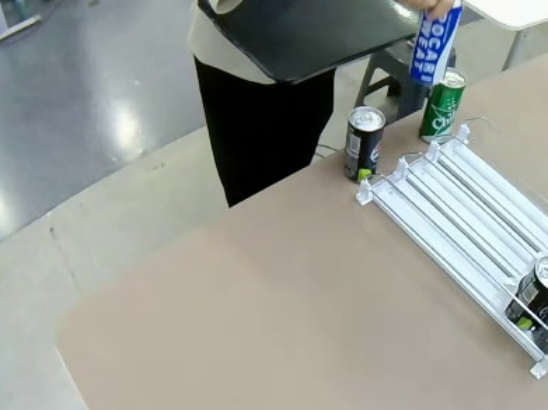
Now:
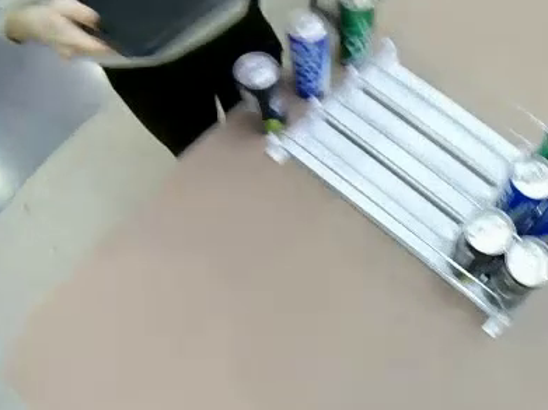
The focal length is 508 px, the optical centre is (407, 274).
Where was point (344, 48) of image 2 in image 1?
[428, 125]
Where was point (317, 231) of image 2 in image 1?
[392, 266]
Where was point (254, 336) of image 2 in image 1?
[324, 345]
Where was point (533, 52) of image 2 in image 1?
out of view
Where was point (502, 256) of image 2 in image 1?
out of view
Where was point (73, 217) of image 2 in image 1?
[96, 249]
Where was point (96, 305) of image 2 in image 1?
[168, 290]
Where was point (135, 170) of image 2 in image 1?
[166, 220]
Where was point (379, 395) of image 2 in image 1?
out of view
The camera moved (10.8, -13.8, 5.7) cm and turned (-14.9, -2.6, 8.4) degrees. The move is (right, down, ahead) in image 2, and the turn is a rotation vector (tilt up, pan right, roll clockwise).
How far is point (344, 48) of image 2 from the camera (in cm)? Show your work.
In image 1: (428, 125)
Lens distortion: too large to triangulate
Depth by eye ≈ 67.2 cm
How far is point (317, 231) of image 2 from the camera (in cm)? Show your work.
In image 1: (392, 266)
Lens distortion: small
Without the rotation = (392, 266) rotated by (14.9, 2.6, -8.4) degrees = (404, 131)
Shift in y = 131 - 231 = -100 px
Pixels from centre = 131 - 274 = -143 px
Depth = (focal length * move down - pixels from centre * move ahead) / shift = (508 * (-13.8) - (-143) * 5.7) / (-100) = (-7010.4 - (-815.1)) / (-100) = -6195.3 / (-100) = 62.0 cm
